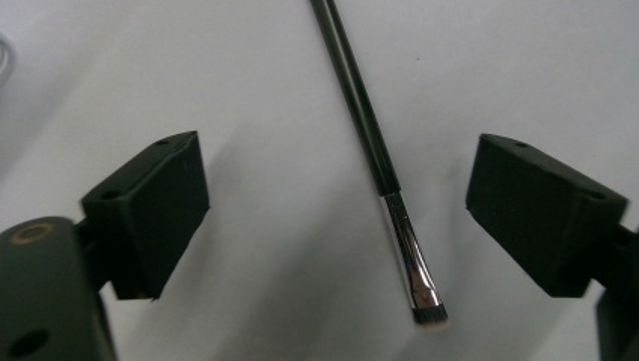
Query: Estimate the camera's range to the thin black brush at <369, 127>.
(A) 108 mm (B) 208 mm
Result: (A) 108 mm
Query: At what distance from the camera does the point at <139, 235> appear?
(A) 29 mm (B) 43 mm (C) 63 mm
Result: (C) 63 mm
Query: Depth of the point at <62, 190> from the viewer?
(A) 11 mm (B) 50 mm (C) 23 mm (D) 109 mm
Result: (D) 109 mm
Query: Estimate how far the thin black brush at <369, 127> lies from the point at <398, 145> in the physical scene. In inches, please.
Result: 0.5 in
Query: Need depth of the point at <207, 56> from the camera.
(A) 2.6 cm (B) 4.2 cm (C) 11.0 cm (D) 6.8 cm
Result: (C) 11.0 cm
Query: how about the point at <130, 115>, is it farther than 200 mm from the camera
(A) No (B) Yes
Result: (A) No
